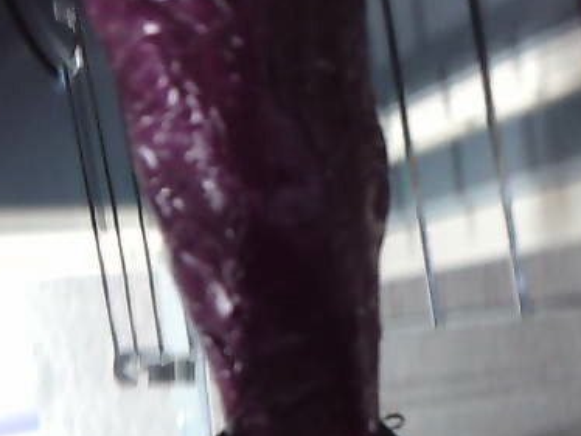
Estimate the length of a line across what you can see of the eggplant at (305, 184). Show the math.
Physical size ≈ 3.3 cm
Edges: (162, 231), (385, 158)
Size in the image = √((385 − 162)² + (231 − 158)²) = 235 px
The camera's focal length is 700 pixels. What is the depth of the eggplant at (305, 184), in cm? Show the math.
Distance from the camera = focal length × physical size / size in the image = 700 × 3.3 / 235 = 9.8 cm
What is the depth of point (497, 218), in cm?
21.3
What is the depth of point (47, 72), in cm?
31.4
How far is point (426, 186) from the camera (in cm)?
21.5
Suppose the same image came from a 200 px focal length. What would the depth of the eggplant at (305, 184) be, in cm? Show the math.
Distance from the camera = focal length × physical size / size in the image = 200 × 3.3 / 235 = 2.8 cm
